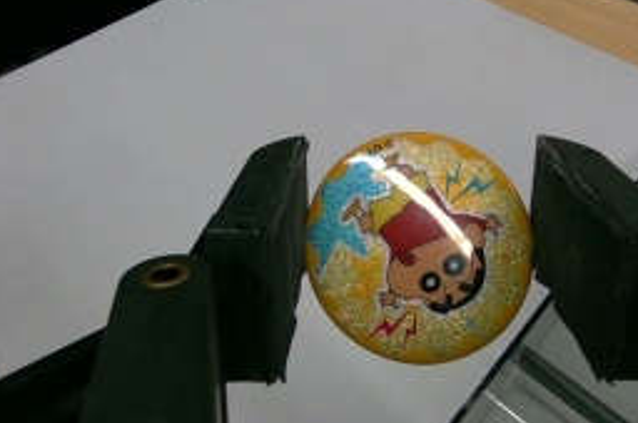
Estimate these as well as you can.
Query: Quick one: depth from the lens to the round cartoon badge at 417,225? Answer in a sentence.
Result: That's 8.8 centimetres.
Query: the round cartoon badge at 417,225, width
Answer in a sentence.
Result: I'd put it at 3.7 centimetres.
